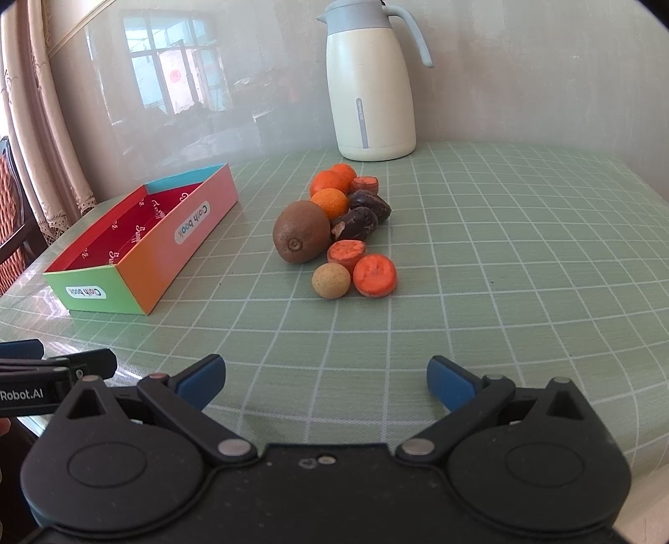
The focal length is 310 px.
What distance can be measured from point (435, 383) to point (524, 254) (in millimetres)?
167

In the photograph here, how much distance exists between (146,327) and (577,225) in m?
0.41

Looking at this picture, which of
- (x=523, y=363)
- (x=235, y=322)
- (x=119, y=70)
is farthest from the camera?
(x=119, y=70)

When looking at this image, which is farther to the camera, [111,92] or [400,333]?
[111,92]

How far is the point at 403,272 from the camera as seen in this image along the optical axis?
230 millimetres

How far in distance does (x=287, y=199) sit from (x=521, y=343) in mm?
309

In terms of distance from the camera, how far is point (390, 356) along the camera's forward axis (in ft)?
0.56

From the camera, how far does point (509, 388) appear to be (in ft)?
0.25

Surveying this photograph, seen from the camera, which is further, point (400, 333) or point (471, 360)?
point (400, 333)

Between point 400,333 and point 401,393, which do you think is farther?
point 400,333

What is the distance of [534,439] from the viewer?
0.165ft

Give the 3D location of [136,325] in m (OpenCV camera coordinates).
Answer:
(-0.164, 0.035, 0.231)

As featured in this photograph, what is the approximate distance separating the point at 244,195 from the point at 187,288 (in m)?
0.21

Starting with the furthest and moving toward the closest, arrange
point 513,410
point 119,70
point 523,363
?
1. point 119,70
2. point 523,363
3. point 513,410

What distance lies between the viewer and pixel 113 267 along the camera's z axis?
206 millimetres

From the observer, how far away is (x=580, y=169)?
0.34 metres

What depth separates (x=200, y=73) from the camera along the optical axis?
0.48 m

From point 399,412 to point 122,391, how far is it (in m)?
0.12

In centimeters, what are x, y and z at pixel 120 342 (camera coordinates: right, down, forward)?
(-17.3, 4.8, 21.5)

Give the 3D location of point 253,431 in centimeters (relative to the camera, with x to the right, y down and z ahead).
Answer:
(-3.8, 7.6, 14.6)

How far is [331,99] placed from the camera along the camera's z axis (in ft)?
1.36

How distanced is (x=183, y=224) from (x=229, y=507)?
30.1 centimetres

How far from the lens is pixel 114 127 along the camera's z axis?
57.0cm
